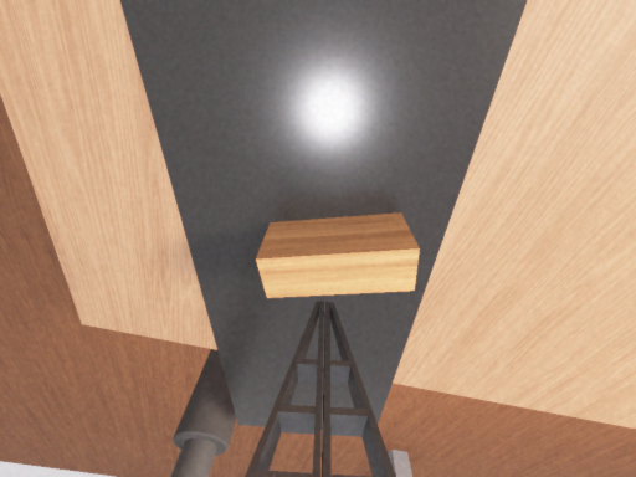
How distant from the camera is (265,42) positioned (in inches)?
6.01

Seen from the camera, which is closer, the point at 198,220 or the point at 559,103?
the point at 559,103

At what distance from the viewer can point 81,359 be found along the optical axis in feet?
5.938

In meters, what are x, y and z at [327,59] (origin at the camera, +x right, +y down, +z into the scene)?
(0.006, -0.107, 0.156)

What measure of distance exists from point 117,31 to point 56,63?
4.8 cm

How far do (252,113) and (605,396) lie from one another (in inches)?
21.10

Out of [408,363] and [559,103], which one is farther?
[408,363]

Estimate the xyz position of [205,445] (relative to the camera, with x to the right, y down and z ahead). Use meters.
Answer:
(-0.176, 0.324, 0.408)

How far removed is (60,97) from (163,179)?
0.250 ft

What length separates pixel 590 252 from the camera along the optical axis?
222mm

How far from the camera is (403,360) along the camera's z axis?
1.033ft

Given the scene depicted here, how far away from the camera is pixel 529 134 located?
0.174 m

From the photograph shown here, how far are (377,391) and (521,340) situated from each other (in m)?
0.185

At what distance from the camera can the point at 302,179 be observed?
0.644 feet

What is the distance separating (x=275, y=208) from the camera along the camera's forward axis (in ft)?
0.690

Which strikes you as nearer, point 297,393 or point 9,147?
point 297,393

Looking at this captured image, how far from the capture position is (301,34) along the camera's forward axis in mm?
150
